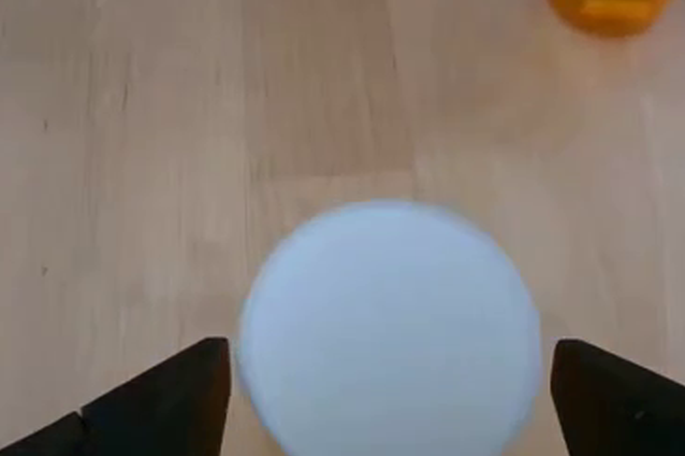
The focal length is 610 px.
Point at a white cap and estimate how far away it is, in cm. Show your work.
Position in the image: (390, 348)
Edge pixels: (255, 280), (527, 416)
Apparent size = sqrt((527 - 255)**2 + (416 - 280)**2) = 304 px
Real size ~ 4.6 cm
Depth = focal length * real size / apparent size = 610 * 4.6 / 304 = 9.2 cm
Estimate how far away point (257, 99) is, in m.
0.181
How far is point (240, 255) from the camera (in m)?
0.165
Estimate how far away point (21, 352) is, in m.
0.156
